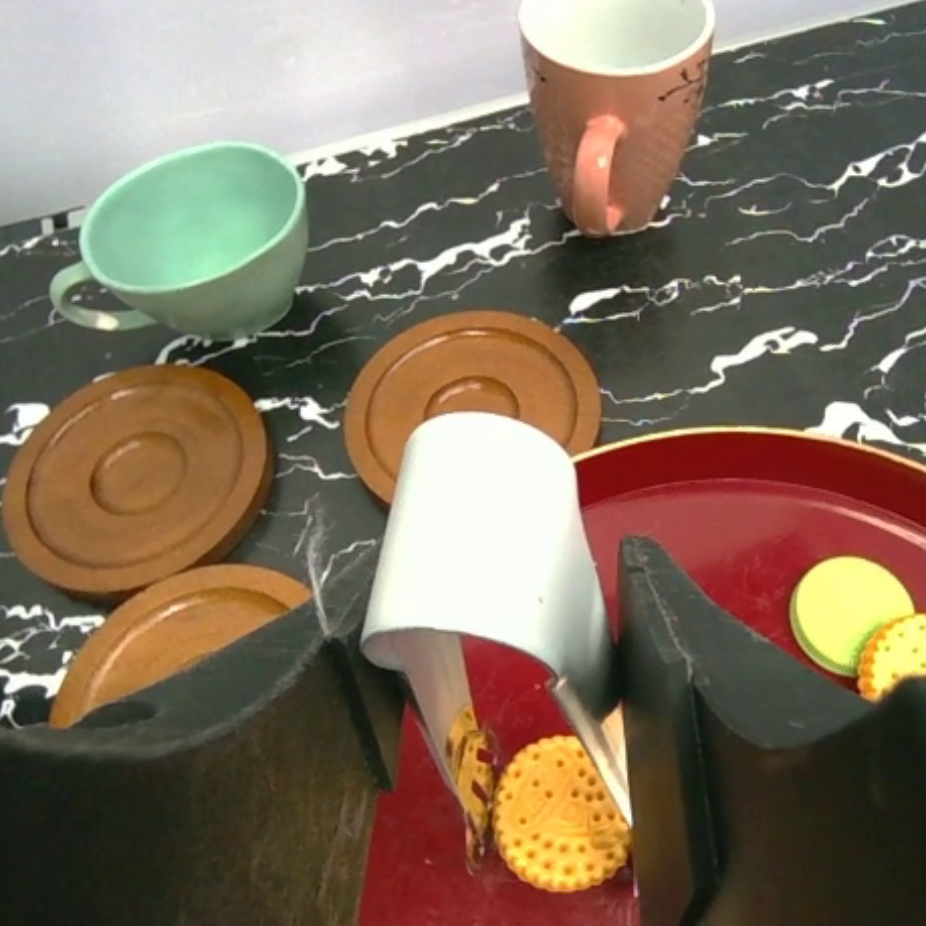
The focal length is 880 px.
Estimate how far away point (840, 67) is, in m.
0.504
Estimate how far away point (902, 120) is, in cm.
47.9
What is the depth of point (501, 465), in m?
0.122
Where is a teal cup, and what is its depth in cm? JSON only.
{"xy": [192, 230], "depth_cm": 40.7}
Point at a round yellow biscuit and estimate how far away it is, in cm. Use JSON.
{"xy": [559, 814], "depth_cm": 28.5}
